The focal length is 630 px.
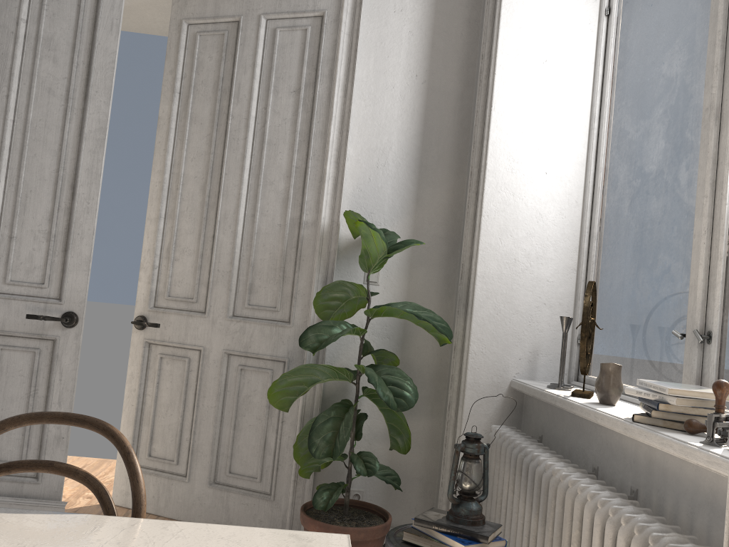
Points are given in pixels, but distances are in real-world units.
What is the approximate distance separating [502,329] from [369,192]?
948mm

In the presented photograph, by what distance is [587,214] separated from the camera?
281 centimetres

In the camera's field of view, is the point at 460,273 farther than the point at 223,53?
No

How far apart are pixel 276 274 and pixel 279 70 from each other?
1071 millimetres

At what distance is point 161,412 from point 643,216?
8.30 ft

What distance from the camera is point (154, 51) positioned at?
3926 cm

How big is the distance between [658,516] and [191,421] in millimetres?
2345

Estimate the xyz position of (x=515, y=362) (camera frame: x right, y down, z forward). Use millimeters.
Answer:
(667, 372, 2796)

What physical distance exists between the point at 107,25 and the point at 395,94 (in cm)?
146

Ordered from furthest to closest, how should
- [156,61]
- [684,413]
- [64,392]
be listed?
[156,61]
[64,392]
[684,413]

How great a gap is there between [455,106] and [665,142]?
118 centimetres

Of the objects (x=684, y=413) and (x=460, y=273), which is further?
(x=460, y=273)

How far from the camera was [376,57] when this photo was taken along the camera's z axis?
3184mm

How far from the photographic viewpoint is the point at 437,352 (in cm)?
314

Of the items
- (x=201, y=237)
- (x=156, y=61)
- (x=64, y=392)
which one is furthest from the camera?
(x=156, y=61)

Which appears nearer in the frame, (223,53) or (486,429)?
(486,429)

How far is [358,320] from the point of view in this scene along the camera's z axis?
312 cm

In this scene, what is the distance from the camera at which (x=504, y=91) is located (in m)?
2.85

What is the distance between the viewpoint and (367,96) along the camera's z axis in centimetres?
317

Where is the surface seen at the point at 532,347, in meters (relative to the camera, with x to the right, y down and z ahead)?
(0.75, 0.31, 2.81)

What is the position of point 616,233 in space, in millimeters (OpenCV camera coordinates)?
(1038, -185, 2597)

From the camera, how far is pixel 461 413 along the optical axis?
2779mm

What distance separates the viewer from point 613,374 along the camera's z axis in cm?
208
